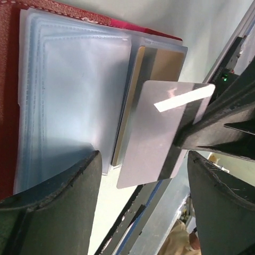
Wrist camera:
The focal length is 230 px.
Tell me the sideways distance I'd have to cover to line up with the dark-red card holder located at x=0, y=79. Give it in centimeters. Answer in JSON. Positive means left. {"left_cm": 5.0}
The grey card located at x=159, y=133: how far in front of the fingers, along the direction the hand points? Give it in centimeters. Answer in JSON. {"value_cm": 1.3}
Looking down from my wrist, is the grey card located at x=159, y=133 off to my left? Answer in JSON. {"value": false}
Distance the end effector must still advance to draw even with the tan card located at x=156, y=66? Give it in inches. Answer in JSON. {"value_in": 1.8}
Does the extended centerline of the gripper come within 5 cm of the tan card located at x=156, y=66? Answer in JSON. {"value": true}
